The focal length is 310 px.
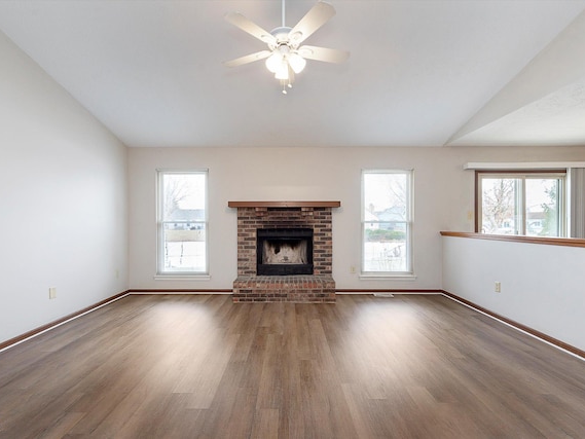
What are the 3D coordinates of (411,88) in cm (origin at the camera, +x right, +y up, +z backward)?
(140, 154, -367)

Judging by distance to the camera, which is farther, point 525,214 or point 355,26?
point 525,214

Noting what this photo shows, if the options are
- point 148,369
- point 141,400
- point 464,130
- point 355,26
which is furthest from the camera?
point 464,130

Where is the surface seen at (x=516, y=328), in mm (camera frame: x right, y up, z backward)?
(2461, -1198, -3440)

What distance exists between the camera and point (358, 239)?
505 centimetres

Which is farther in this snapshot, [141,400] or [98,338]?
[98,338]

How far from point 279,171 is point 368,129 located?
1.52 m

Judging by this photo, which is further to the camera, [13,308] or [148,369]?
[13,308]

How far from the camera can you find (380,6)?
268 cm

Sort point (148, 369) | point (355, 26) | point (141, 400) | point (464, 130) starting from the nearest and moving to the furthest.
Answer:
point (141, 400)
point (148, 369)
point (355, 26)
point (464, 130)

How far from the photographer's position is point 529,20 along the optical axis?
277 centimetres

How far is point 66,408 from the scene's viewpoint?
192 cm

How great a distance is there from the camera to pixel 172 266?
5.13 meters

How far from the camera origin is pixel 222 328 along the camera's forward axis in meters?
3.39

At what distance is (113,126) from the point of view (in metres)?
4.47

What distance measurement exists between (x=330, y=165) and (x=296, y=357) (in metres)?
3.22

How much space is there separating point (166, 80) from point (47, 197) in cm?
187

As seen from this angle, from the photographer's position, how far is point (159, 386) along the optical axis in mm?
2185

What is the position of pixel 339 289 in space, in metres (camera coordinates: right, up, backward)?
(0.76, -1.13, -5.02)

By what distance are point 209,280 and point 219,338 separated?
2.06 metres

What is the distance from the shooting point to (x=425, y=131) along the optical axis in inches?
180

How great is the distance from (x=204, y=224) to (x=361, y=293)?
9.20ft

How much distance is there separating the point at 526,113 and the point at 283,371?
381 centimetres
